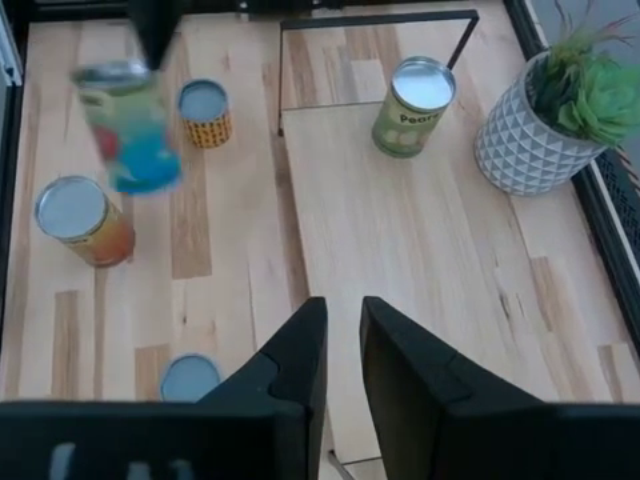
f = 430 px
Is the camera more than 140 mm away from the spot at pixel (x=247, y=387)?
no

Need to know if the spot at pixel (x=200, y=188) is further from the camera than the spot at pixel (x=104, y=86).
yes

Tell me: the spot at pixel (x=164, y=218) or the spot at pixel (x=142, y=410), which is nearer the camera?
the spot at pixel (x=142, y=410)

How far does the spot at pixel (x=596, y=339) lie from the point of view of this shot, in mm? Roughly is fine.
531 mm

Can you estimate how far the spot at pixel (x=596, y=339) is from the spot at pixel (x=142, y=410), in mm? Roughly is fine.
615 mm

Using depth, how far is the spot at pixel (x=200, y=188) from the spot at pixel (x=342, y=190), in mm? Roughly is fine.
180 mm

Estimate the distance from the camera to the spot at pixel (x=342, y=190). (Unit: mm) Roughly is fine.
520 mm

